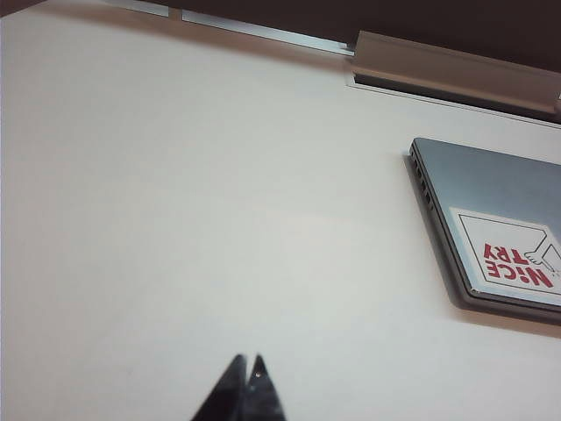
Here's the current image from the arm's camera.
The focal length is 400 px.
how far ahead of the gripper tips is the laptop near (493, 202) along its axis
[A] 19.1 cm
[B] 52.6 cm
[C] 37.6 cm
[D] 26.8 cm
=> D
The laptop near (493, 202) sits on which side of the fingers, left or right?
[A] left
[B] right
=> B
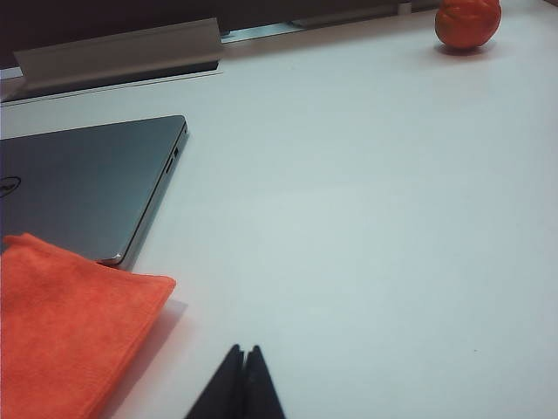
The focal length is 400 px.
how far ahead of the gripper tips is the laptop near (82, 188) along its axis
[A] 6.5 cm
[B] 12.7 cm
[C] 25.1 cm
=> C
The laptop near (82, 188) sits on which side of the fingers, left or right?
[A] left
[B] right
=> A
